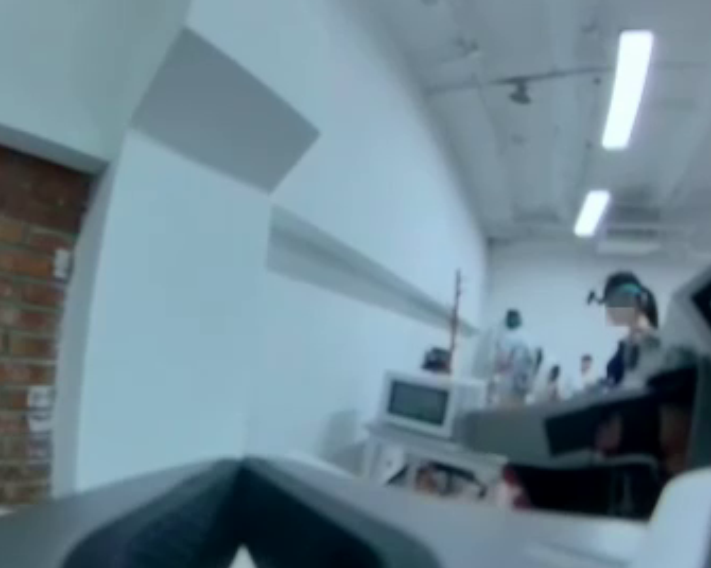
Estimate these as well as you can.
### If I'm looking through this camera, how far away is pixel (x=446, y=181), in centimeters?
294.3

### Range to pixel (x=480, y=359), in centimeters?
547.4

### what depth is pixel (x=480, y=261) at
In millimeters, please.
4891

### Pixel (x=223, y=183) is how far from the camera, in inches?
25.8

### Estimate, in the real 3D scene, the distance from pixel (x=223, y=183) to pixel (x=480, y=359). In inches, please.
219.2

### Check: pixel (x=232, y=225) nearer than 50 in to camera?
yep

